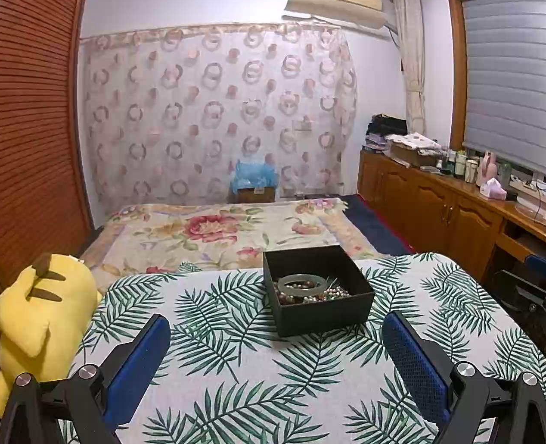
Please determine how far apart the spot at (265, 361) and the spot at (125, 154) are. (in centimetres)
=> About 213.8 centimetres apart.
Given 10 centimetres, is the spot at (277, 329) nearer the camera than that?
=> No
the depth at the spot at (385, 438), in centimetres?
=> About 17.8 centimetres.
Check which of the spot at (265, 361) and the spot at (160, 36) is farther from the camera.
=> The spot at (160, 36) sits farther back.
